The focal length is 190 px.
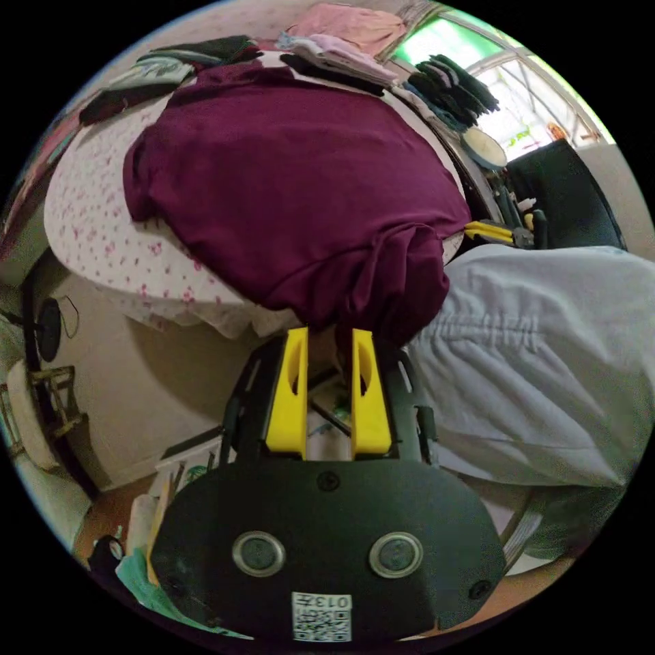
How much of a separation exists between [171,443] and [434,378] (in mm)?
1276

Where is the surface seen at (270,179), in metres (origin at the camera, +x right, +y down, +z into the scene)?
(-0.078, -0.203, 0.201)

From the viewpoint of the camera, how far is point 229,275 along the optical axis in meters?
0.185

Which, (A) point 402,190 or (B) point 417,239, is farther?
(A) point 402,190

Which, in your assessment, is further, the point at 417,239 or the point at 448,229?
the point at 448,229

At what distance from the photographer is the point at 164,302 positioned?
6.40 inches

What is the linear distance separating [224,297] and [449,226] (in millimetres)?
507

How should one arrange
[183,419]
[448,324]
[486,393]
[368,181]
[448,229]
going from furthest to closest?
1. [183,419]
2. [448,229]
3. [368,181]
4. [448,324]
5. [486,393]

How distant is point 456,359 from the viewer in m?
0.182

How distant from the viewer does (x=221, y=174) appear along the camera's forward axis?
170 mm

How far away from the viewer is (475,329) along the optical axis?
0.173 m

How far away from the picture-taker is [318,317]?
0.211m

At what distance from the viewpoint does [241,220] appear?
0.615 feet

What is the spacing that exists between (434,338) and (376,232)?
0.176m

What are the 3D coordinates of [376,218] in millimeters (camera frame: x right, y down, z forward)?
(75, -181, 270)

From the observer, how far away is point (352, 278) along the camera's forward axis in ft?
0.729

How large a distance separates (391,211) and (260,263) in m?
0.248

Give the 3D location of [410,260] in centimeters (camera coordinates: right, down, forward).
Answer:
(10.1, -8.9, 21.7)

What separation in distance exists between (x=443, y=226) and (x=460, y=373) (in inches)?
14.54

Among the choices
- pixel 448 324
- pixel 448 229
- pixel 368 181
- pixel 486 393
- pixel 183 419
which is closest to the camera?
pixel 486 393

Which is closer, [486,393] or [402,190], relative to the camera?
[486,393]

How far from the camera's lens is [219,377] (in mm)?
884

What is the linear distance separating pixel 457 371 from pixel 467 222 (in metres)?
0.551
